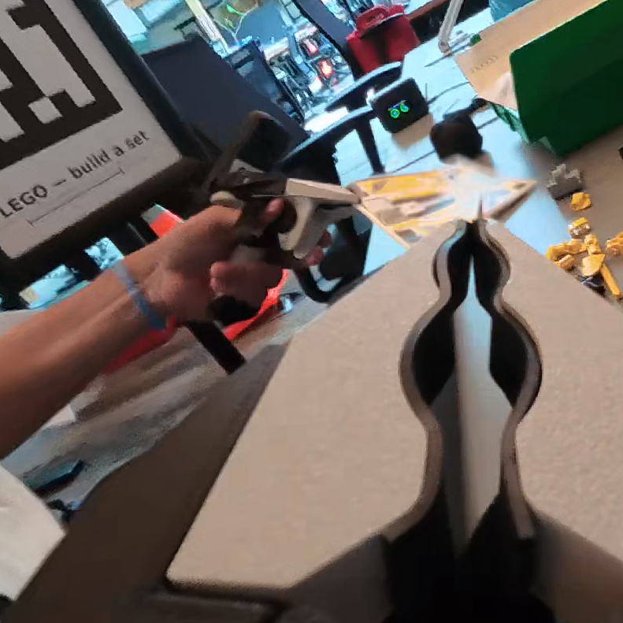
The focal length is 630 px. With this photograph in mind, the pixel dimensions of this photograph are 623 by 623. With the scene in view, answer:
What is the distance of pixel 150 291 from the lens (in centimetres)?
60.5

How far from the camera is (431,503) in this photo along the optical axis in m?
0.07

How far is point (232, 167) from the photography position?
636 mm

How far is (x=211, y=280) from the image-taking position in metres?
0.58

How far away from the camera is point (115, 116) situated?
696 mm

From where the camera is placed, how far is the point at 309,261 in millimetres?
570
